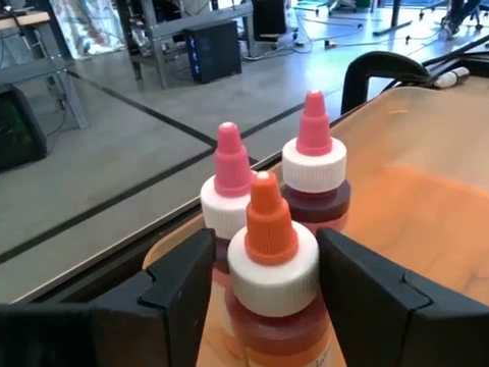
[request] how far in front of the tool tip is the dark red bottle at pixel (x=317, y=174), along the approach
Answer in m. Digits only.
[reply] 0.028
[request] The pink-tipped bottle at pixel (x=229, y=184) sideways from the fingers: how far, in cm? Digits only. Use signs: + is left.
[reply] +1.2
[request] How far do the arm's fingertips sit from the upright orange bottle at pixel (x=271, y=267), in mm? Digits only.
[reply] 19
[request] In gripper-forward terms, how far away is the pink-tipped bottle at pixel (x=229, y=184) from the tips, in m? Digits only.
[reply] 0.010
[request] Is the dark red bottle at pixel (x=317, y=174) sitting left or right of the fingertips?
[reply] right
